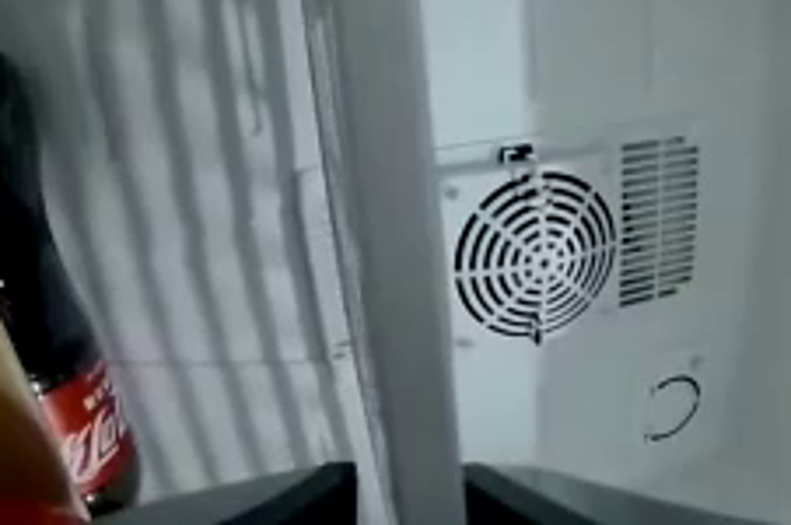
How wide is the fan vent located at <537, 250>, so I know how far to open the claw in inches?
Roughly 3.2 inches.
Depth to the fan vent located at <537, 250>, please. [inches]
Roughly 9.3 inches.
